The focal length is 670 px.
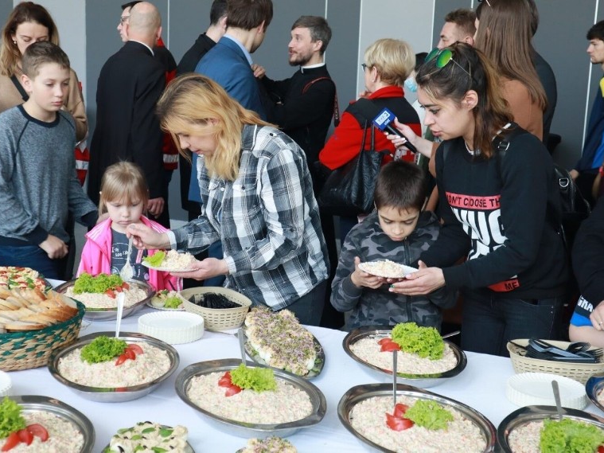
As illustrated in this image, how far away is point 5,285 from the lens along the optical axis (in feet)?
6.87

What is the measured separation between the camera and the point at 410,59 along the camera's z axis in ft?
11.6

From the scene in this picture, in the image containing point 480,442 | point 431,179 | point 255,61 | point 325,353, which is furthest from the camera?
point 255,61

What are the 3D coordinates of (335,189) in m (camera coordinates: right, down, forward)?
(0.17, -0.20, 3.53)

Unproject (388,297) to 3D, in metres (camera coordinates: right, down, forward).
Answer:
(0.32, 0.26, 2.48)

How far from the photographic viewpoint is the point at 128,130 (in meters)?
3.74

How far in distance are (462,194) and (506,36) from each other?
707mm

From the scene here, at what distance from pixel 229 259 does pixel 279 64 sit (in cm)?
411

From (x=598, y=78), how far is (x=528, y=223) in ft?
11.8

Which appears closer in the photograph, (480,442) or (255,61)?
(480,442)

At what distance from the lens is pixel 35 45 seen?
302cm

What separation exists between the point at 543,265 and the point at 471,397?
0.71 metres

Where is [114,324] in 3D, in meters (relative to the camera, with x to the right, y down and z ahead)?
(-0.59, 0.31, 2.12)

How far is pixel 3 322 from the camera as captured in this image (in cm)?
168

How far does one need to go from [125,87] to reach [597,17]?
11.6ft

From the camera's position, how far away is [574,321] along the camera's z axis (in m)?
2.14

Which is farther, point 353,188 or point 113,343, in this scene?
point 353,188

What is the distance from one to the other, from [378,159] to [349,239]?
95 cm

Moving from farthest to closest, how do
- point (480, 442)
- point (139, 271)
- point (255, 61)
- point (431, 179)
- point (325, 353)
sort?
point (255, 61) → point (431, 179) → point (139, 271) → point (325, 353) → point (480, 442)

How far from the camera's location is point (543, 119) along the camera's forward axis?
10.1 feet

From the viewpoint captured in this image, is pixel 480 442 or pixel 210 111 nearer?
pixel 480 442

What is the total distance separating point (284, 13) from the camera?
6032 millimetres

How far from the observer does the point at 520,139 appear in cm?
210
